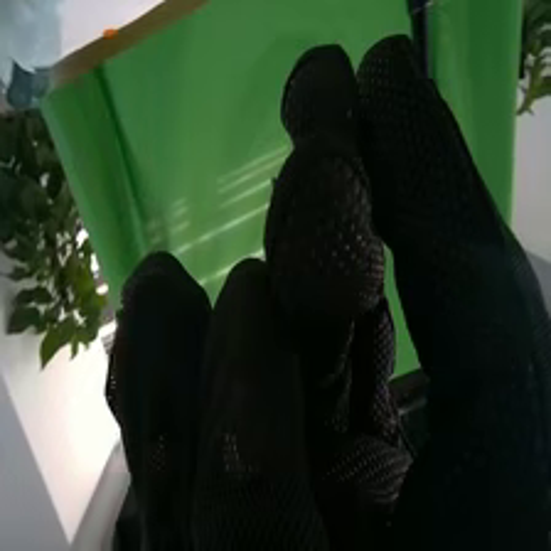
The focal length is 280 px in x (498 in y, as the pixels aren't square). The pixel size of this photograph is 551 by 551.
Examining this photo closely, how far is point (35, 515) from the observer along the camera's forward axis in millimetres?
2420

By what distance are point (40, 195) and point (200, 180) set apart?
2028 mm

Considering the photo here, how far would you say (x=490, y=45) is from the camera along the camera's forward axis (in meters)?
1.100

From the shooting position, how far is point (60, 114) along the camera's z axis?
1051 millimetres

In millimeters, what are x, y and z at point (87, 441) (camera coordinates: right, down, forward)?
(-1937, 962, 2797)

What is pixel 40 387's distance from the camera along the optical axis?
244.2 cm

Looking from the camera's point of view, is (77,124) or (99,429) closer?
(77,124)

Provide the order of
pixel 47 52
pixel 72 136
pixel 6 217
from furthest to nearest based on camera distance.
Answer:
pixel 6 217, pixel 72 136, pixel 47 52

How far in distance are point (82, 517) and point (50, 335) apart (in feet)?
3.411

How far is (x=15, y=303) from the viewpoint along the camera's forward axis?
233.6cm

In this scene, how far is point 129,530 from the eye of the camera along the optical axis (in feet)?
9.210

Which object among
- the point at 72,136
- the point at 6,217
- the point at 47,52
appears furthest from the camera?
the point at 6,217

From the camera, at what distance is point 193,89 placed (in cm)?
109.8

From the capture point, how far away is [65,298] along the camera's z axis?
99.06 inches

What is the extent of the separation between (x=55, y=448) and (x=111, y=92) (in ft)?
7.647

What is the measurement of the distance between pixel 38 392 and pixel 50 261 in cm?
65.1

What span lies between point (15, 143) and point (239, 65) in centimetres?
225.2

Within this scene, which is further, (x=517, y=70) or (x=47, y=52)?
(x=517, y=70)

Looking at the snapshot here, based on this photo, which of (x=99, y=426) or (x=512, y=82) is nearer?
(x=512, y=82)

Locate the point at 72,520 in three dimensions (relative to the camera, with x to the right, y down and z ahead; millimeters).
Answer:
(-1909, 1291, 2557)

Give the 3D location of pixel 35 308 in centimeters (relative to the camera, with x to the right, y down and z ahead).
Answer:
(-212.8, 17.5, 241.7)

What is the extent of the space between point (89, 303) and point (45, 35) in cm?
300.2

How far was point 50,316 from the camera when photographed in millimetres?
2468
